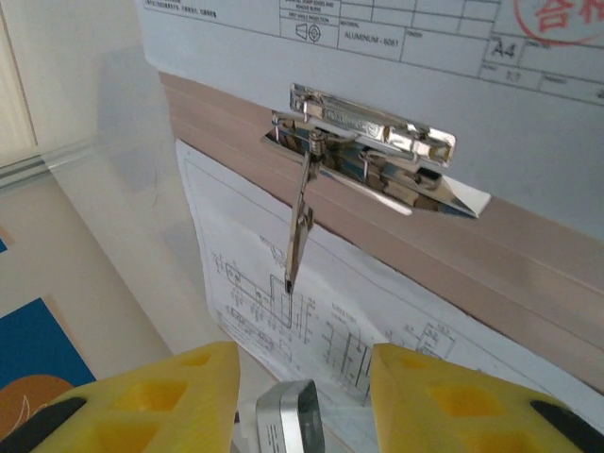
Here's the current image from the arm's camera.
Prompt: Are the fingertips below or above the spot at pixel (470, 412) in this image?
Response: The fingertips appear above the spot at pixel (470, 412) in the image.

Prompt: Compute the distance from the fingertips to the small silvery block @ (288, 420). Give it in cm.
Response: Something like 11.3cm.

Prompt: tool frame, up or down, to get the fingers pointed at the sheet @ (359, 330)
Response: Move the gripper down.

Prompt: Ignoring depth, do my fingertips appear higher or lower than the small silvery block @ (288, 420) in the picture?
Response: The fingertips are higher in the picture.

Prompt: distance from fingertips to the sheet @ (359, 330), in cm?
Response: It measures 11.9cm.

